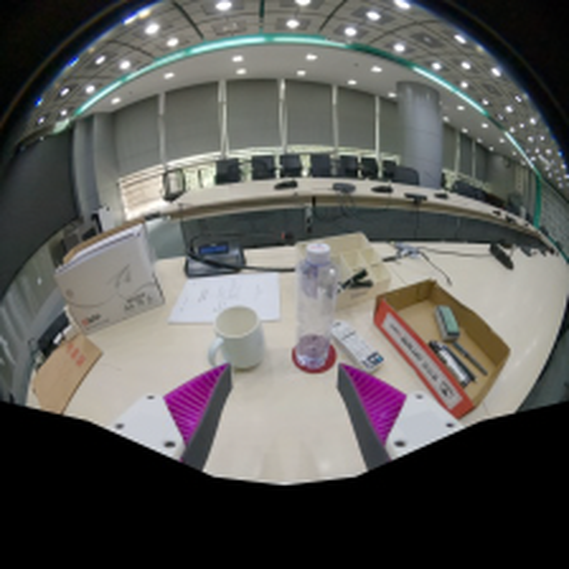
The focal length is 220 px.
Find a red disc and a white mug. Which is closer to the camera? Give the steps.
Red disc: at (316, 369), depth ≈ 40.0 cm
White mug: at (240, 339), depth ≈ 34.9 cm
Comparison: 34.9 < 40.0
Answer: white mug
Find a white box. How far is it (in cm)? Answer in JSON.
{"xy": [110, 280], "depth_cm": 43.8}
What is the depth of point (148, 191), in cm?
391.2
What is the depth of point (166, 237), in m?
2.943
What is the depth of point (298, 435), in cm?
29.1
